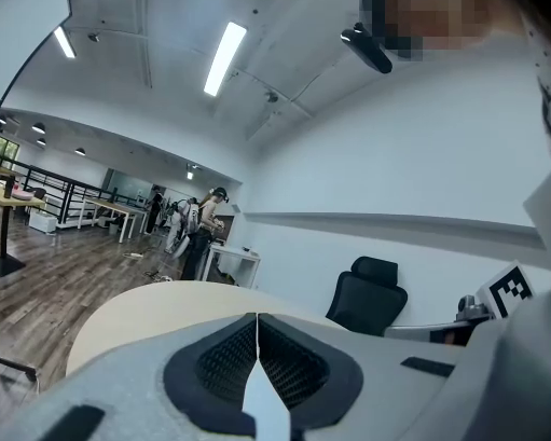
Input: How far into the scene is the point at (377, 311), counting from the camera?
Output: 91 centimetres
Input: Which has the larger distance to the camera, the point at (359, 188) or the point at (237, 270)?
Output: the point at (237, 270)
Input: What's the z-distance of the point at (350, 97) from the camera?
Output: 174 centimetres
Input: Let me know how far beyond the point at (281, 290) the point at (201, 185) sits along the viewing direction.
Output: 273 centimetres
Input: Measure the straight-line distance from the point at (170, 134) to the point at (237, 270).
Output: 304 centimetres
Input: What's the camera's distance to the point at (170, 134)?
Output: 266 centimetres
